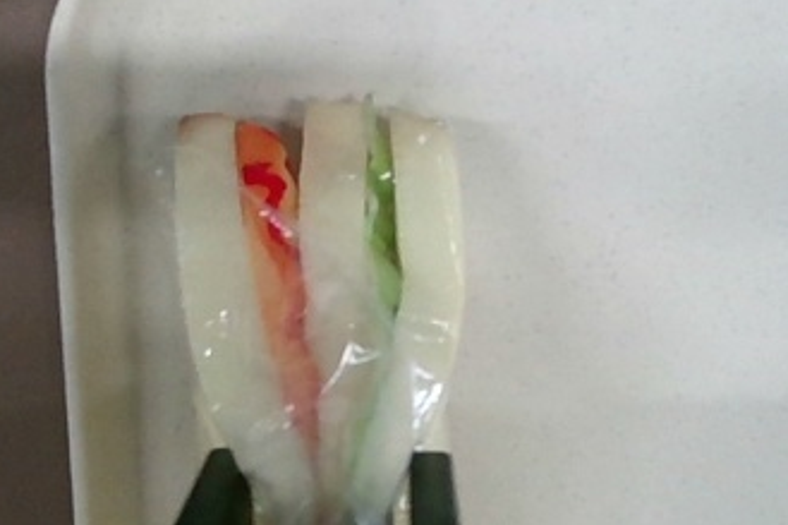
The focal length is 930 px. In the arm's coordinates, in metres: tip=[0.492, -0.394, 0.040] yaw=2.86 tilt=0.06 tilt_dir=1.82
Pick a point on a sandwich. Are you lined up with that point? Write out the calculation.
Sandwich: pixel (322, 310)
Going straight down, the gripper lands at: (332, 499)
Error right in the image ~ -0.001 m
Error up in the image ~ 0.038 m
Image right, in the arm's axes = (cos(yaw), sin(yaw)) = (cos(2.86), sin(2.86)) = (-0.961, 0.278)
Image up, in the arm's axes = (-sin(yaw), cos(yaw)) = (-0.278, -0.961)
Move = error right * image right + error up * image up = -0.001 * (-0.961, 0.278) + 0.038 * (-0.278, -0.961) = (-0.010, -0.037) m
Target = tip + move = (0.492, -0.394) + (-0.010, -0.037) = (0.482, -0.431) m
Distance to move = sqrt((-0.010)**2 + (-0.037)**2) = 0.038 m
Lined up (within 0.02 m)? 0.038 >= 0.02, so no
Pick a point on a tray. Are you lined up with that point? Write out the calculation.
Tray: pixel (777, 336)
Going straight down, the gripper lands at: (332, 499)
Error right in the image ~ 0.094 m
Error up in the image ~ 0.015 m
Image right, in the arm's axes = (cos(yaw), sin(yaw)) = (cos(2.86), sin(2.86)) = (-0.961, 0.278)
Image up, in the arm's axes = (-sin(yaw), cos(yaw)) = (-0.278, -0.961)
Move = error right * image right + error up * image up = 0.094 * (-0.961, 0.278) + 0.015 * (-0.278, -0.961) = (-0.095, 0.012) m
Target = tip + move = (0.492, -0.394) + (-0.095, 0.012) = (0.397, -0.382) m
Distance to move = sqrt((-0.095)**2 + 0.012**2) = 0.096 m
Lined up (within 0.02 m)? 0.096 >= 0.02, so no
